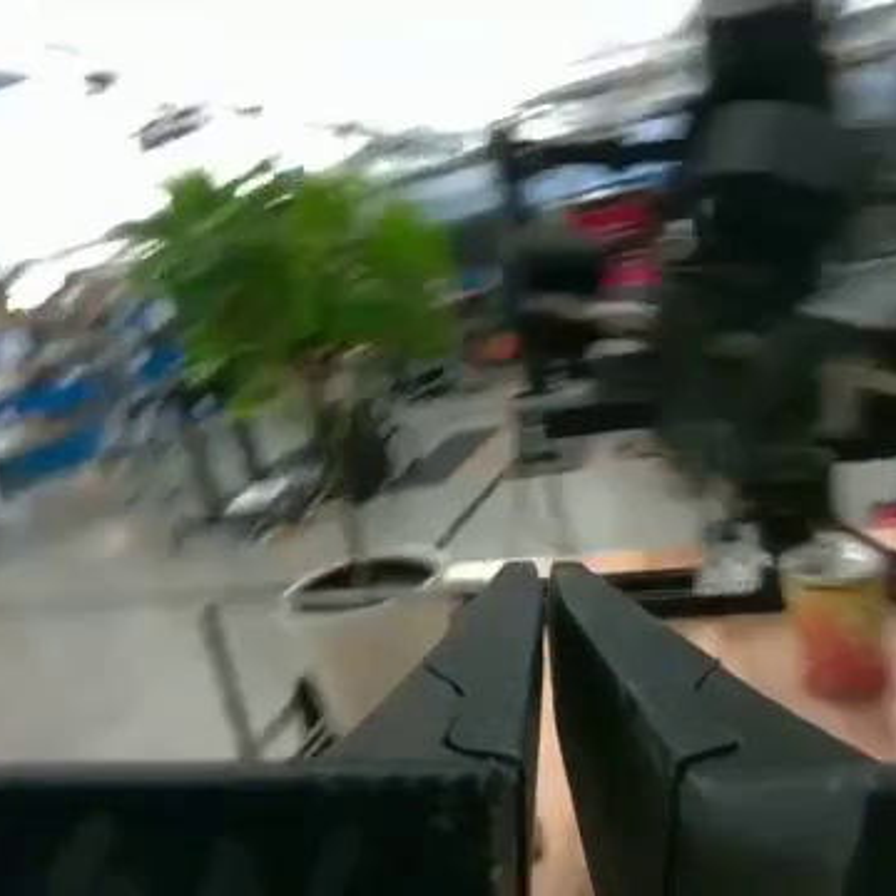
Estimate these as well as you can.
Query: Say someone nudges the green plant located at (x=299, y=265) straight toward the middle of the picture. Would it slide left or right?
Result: right
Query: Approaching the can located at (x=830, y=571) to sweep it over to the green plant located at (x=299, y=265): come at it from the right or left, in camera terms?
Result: right
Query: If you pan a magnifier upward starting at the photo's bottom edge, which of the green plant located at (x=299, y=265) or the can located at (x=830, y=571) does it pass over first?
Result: the can
